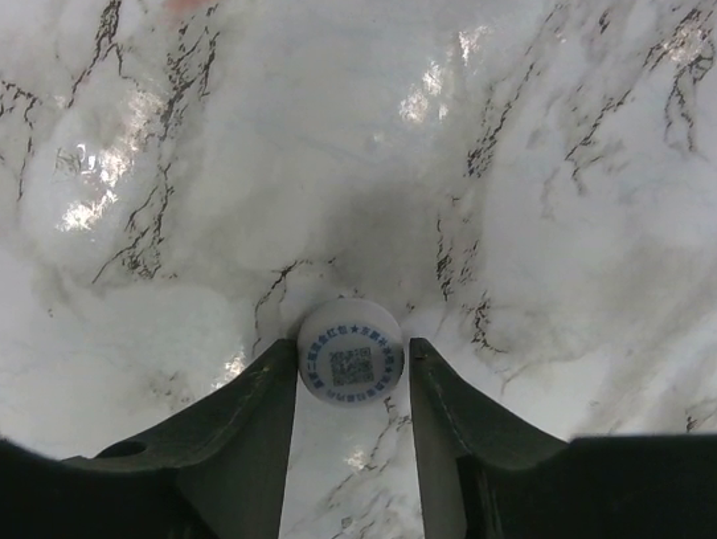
what's the real distance the spot at <121, 350> to the spot at <351, 392>
6.8 cm

how far away is the spot at <209, 166> from the camera in this shot
13.6 cm

What is the direct line distance between the spot at <1, 135> and the spot at <478, 207>?
12.3 cm

